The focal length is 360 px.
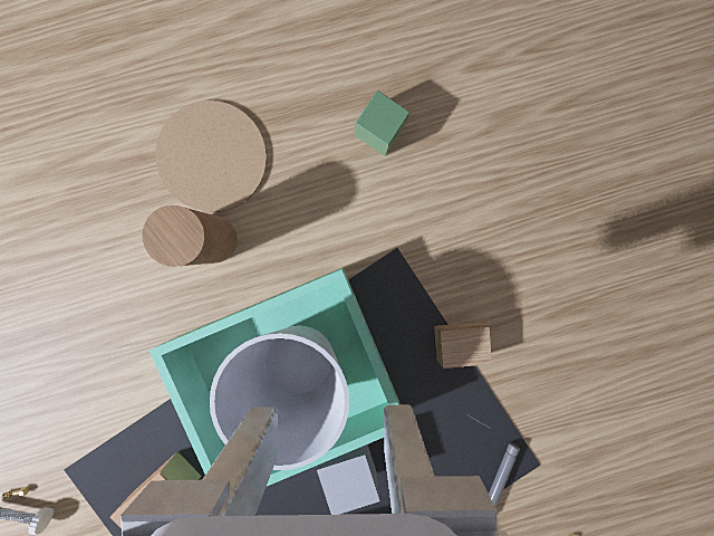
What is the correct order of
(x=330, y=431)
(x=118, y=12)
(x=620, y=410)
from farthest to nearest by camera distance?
(x=620, y=410), (x=118, y=12), (x=330, y=431)

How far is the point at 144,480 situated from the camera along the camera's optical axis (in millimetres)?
317

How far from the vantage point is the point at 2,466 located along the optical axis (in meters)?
0.32

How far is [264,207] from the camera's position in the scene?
30.9cm

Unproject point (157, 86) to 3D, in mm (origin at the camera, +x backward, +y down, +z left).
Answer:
(-303, -153, 168)

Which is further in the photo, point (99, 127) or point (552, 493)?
point (552, 493)

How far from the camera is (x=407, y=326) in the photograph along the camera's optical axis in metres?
0.32

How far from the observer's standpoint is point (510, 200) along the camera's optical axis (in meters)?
0.31

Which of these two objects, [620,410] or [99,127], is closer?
[99,127]

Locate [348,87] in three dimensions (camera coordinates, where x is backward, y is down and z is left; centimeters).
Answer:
(-30.6, -15.4, 0.7)

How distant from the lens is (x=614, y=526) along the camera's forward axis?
329mm

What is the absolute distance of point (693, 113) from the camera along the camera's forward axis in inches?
12.32

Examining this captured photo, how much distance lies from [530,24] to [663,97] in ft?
0.43

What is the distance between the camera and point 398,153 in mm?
310

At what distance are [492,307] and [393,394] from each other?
119 millimetres

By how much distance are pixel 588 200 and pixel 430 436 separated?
251 millimetres

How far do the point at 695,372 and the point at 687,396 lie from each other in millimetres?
23
